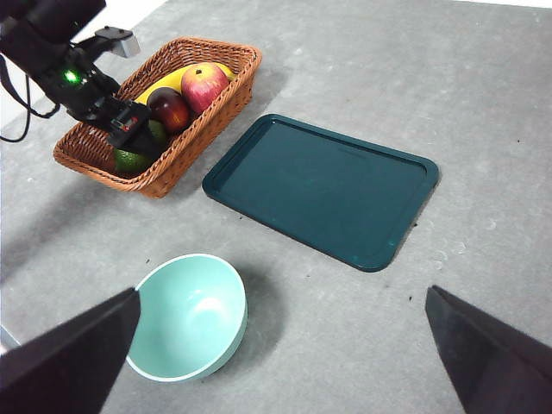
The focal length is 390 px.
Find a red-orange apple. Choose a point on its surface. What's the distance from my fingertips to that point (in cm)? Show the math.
Where the fingertips would meet: at (286, 299), depth ≈ 12.3 cm
Red-orange apple: at (204, 84), depth ≈ 53.5 cm
Forward = object depth - fingertip depth = 53.5 - 12.3 = 41.2 cm
Right of the fingertips ≈ -10.8 cm
Down from the fingertips ≈ -19.6 cm
Straight-line distance = √(forward² + right² + down²) = √(41.2² + (-10.8)² + (-19.6)²) = 46.9 cm
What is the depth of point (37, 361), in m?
0.080
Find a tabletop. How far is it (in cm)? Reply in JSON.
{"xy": [483, 172], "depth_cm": 44.1}
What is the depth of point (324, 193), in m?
0.467
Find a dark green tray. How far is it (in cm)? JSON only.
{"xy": [323, 185], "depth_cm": 47.5}
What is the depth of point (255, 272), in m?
0.429
